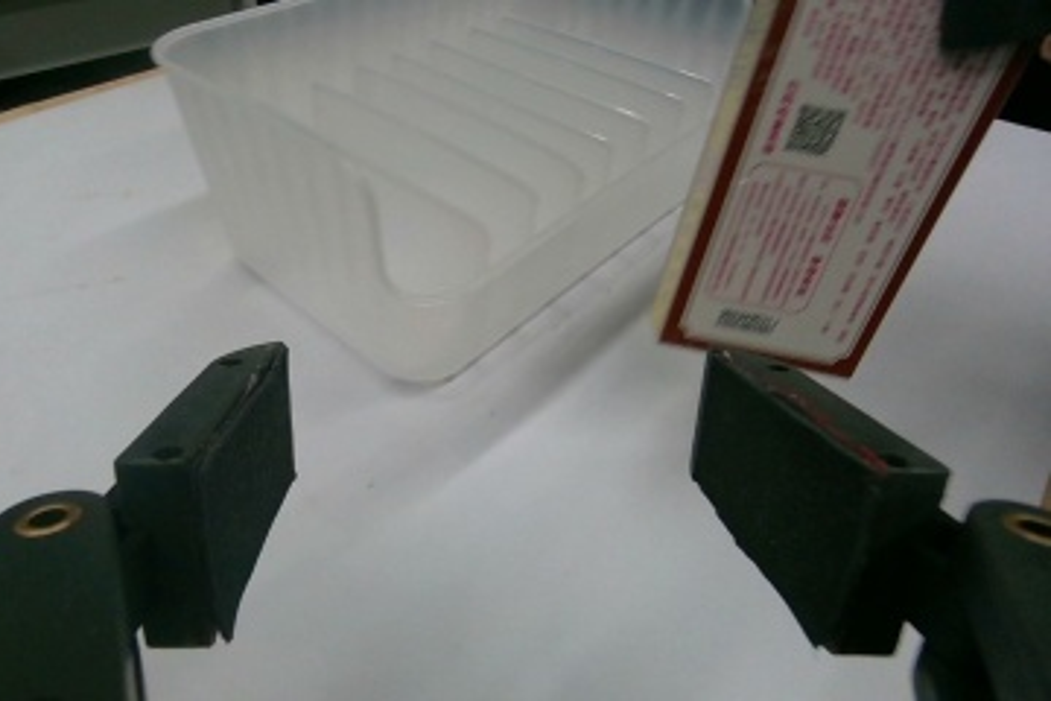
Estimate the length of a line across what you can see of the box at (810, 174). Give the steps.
True size ~ 5.7 cm
Edge pixels: (711, 140), (935, 218)
Apparent size = sqrt((935 - 711)**2 + (218 - 140)**2) = 237 px
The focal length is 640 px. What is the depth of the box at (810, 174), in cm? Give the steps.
Depth = focal length * true size / apparent size = 640 * 5.7 / 237 = 15.4 cm
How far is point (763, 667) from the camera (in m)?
0.172
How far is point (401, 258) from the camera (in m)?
0.260
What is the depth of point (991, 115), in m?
0.146
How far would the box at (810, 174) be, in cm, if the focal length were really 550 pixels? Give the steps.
Depth = focal length * true size / apparent size = 550 * 5.7 / 237 = 13.2 cm
